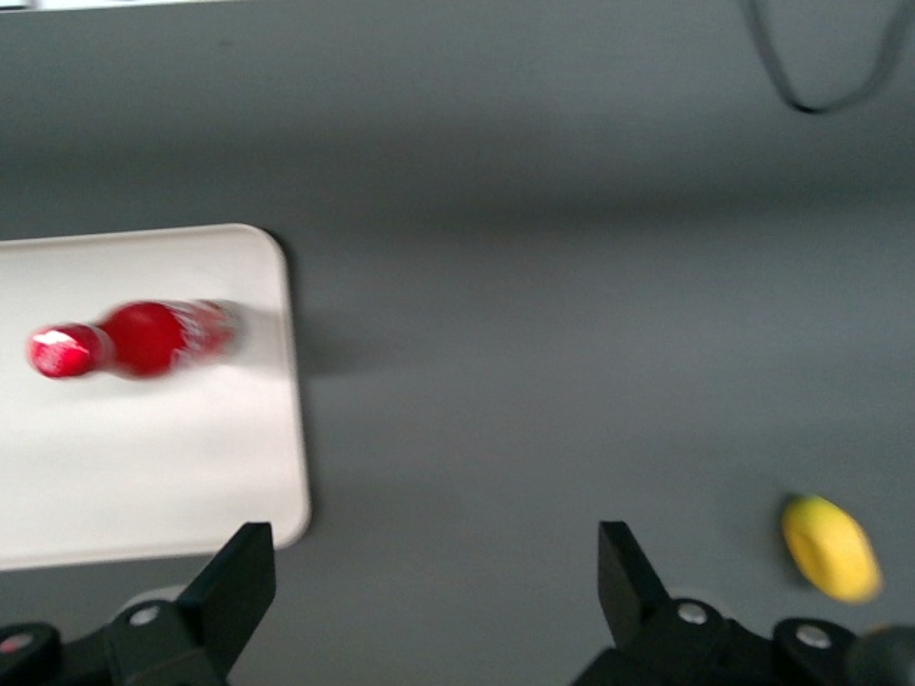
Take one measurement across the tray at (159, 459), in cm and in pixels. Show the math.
Real size ≈ 26.8 cm
Edges: (132, 231), (157, 556)
Size in the image = sqrt((157 - 132)^2 + (556 - 231)^2) = 326 px
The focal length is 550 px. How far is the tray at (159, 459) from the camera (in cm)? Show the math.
Distance from the camera = focal length * real size / size in the image = 550 * 26.8 / 326 = 45.2 cm
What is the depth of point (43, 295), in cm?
43.6
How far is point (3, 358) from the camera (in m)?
0.438
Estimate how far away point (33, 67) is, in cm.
42.4
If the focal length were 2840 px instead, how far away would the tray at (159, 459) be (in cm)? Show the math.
Distance from the camera = focal length * real size / size in the image = 2840 * 26.8 / 326 = 233.5 cm
